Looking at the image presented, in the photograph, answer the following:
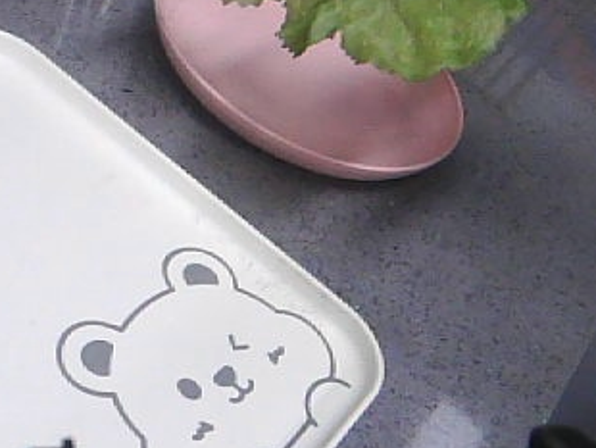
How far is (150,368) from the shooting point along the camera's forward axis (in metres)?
0.37

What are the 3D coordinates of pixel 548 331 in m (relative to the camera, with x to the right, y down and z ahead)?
(0.133, 0.057, 0.504)

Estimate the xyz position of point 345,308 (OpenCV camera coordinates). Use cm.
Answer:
(2.1, 3.8, 42.7)

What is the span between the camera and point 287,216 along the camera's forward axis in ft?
1.57

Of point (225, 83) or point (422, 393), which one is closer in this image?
point (422, 393)

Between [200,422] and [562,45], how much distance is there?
511 mm

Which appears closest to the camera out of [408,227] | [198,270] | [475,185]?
[198,270]

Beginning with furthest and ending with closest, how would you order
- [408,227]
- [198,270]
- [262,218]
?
[408,227]
[262,218]
[198,270]

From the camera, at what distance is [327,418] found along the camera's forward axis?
394 mm

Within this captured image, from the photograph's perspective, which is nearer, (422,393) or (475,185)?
(422,393)

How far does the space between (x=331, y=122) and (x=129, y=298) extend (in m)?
0.19

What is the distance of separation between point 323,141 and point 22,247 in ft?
0.64

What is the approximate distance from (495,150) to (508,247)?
0.298ft

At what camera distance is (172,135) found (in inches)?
19.06

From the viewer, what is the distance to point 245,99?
0.52 meters

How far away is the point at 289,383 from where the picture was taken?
1.303 feet

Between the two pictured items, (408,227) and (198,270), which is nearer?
(198,270)

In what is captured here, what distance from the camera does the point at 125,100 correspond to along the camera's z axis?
48.9 cm

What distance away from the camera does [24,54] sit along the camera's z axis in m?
0.46

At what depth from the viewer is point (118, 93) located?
491 mm

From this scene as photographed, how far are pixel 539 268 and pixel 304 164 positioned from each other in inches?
6.07

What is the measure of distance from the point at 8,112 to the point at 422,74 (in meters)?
0.19

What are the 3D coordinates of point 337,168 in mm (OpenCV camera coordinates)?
(20, -28, 490)
